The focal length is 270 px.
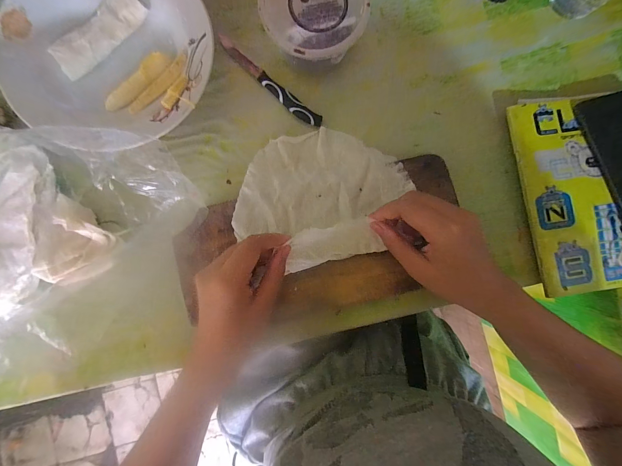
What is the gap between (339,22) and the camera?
10.03 inches

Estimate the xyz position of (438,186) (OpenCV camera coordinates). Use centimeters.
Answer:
(13.6, -5.0, 28.5)

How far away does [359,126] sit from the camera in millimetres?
306

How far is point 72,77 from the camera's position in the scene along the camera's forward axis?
0.937 ft

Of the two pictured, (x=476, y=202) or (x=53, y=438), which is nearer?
(x=476, y=202)

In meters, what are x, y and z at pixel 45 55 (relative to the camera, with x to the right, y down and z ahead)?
(-0.278, -0.186, 0.279)

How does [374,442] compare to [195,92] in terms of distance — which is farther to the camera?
[195,92]

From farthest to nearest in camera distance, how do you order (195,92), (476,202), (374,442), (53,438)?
(53,438)
(476,202)
(195,92)
(374,442)

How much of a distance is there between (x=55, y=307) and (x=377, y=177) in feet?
1.201

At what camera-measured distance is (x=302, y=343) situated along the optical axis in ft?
1.302

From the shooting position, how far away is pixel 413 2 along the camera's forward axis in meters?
0.317

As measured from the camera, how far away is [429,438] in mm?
209

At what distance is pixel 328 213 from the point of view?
284 millimetres

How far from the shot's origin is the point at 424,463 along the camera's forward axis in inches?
7.61

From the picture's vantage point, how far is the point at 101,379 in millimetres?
284

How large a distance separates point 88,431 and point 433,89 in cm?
156.1

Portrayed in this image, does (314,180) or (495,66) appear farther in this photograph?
(495,66)

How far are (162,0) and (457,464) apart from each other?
19.48 inches

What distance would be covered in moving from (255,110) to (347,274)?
21.0 centimetres

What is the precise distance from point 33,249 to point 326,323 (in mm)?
304

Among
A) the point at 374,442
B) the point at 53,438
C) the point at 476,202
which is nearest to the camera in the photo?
the point at 374,442

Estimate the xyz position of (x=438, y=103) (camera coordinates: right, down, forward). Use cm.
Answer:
(14.7, -15.0, 30.8)

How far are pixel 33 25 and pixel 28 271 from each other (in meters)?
0.253
